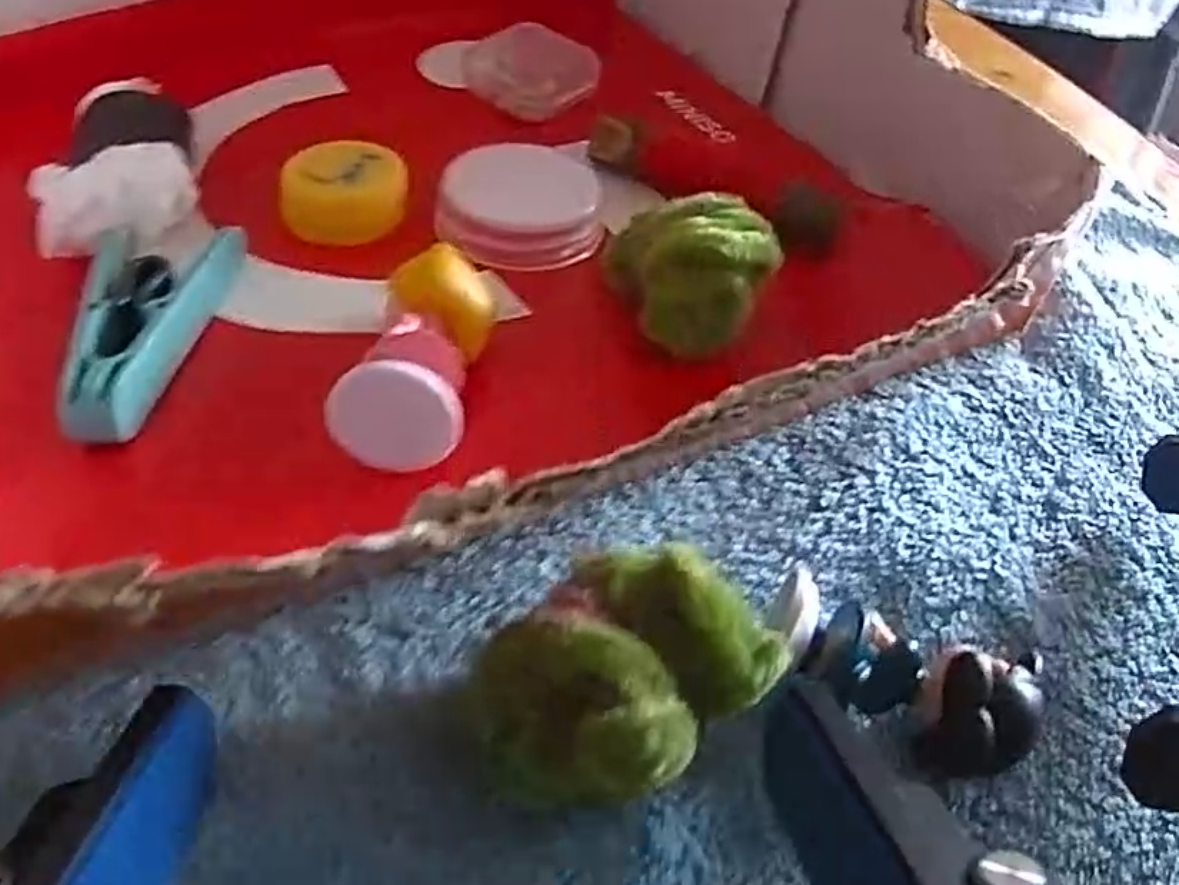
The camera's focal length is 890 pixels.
Which way, left or right, should you tell someone standing in front of the camera and facing it to turn so the teal case seen at (x=150, y=340) is straight ahead?
[A] right
[B] left
A
Flicking between left and right images of a stereo camera here, which would appear to jump more: the green fuzzy toy or the yellow cap seen at (x=346, y=193)?
[A] the green fuzzy toy
[B] the yellow cap
A
If the green fuzzy toy started tipping sideways toward the yellow cap seen at (x=346, y=193), which side of the green fuzzy toy, left or right as the camera sees it, would need a brace?
[A] right
[B] left
B
In a mirrored copy of this image, which would be further left, the green fuzzy toy or the yellow cap seen at (x=346, y=193)?
[A] the green fuzzy toy
[B] the yellow cap
A
Using a heat-style depth colormap where near is light and far is dark, would the yellow cap seen at (x=346, y=193) or the green fuzzy toy be the darker patch? Select the yellow cap seen at (x=346, y=193) or the green fuzzy toy.
[A] the green fuzzy toy
[B] the yellow cap
B
